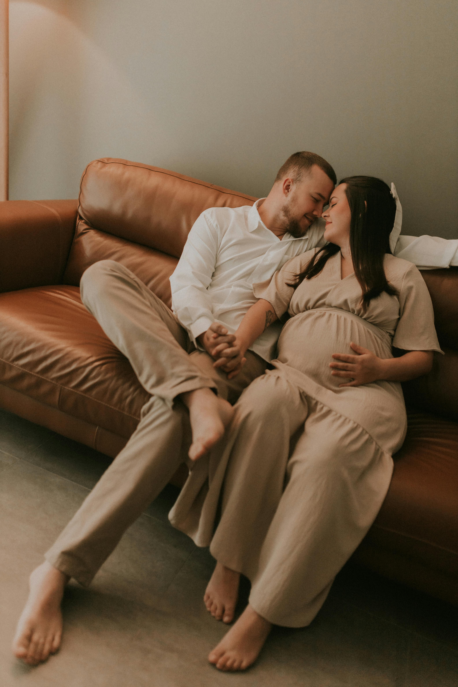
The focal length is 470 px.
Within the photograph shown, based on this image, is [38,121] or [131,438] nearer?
[131,438]

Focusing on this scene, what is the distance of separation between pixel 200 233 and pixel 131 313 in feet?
1.77

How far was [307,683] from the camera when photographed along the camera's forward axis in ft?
3.28

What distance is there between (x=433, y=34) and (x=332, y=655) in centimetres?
197

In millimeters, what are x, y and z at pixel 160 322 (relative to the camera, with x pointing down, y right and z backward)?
(-55, -180, -1242)

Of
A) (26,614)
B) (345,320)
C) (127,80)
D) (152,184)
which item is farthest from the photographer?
(127,80)

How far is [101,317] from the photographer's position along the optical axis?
4.00ft

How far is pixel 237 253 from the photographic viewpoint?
1.63 metres

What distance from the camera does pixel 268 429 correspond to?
3.57 ft

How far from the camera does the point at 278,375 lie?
1241 mm

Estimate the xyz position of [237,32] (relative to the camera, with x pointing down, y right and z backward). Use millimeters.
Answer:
(-1276, 37, -1938)

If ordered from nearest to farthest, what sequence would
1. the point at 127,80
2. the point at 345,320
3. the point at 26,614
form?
the point at 26,614
the point at 345,320
the point at 127,80

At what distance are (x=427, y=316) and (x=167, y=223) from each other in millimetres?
1001

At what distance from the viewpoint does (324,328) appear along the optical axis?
1368 mm

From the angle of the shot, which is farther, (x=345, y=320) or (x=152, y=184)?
(x=152, y=184)

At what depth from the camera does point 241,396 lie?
1.19 m

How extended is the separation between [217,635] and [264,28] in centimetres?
210

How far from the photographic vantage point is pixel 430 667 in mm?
1094

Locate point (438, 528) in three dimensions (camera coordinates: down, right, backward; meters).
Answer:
(0.41, 0.47, -1.05)

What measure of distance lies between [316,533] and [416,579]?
0.33 metres

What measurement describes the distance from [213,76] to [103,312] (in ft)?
4.46

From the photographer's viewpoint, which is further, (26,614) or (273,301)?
(273,301)

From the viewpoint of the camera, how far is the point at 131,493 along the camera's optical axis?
1.02m
